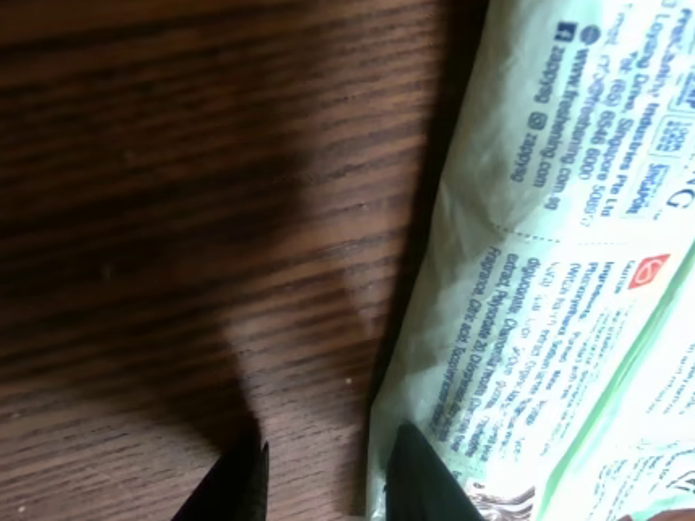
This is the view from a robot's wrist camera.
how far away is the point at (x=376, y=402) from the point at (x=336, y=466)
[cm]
2cm

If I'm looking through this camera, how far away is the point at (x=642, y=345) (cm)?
10cm

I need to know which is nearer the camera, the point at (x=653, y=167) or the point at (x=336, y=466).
The point at (x=653, y=167)

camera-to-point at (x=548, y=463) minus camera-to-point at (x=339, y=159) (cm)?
3cm

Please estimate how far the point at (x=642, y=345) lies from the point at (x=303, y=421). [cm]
6cm

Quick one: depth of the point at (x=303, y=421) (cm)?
9cm

